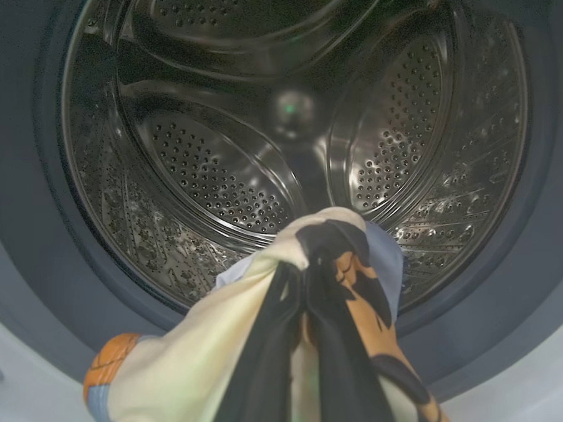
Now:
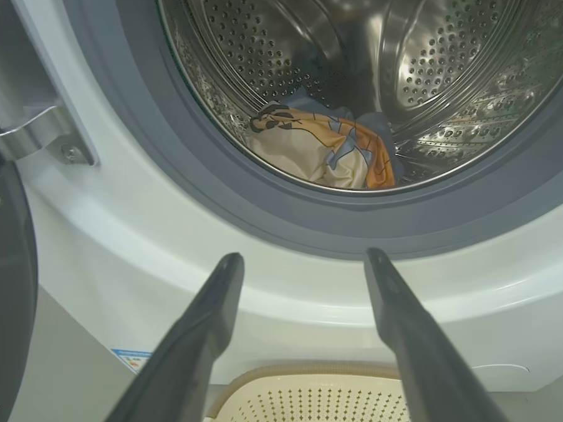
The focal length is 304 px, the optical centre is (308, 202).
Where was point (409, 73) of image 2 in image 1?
[360, 182]
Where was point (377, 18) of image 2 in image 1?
[321, 141]
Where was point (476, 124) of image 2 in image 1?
[430, 226]
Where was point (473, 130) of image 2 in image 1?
[429, 232]
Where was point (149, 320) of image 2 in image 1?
out of view
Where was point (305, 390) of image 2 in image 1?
out of view
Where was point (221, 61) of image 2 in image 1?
[173, 190]
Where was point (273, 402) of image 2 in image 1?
out of view
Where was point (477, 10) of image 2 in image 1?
[411, 124]
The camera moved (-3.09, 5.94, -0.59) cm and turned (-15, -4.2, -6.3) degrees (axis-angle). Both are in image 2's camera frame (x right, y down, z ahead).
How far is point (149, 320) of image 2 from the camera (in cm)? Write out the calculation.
Same point in image 1: out of view, so can't triangulate
Depth ≈ 29.9 cm
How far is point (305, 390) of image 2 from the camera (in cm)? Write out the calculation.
Same point in image 1: out of view, so can't triangulate
Depth ≈ 36.1 cm
